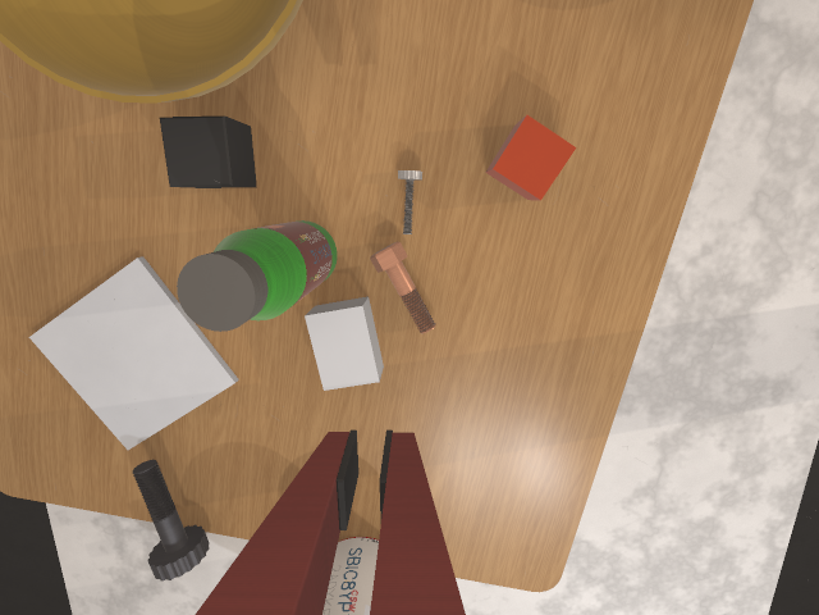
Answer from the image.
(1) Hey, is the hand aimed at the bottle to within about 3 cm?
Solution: No
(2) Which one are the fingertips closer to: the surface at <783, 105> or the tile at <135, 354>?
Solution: The tile at <135, 354>
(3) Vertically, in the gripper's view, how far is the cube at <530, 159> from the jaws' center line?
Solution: Up: 8.7 cm
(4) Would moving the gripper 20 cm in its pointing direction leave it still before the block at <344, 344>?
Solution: No
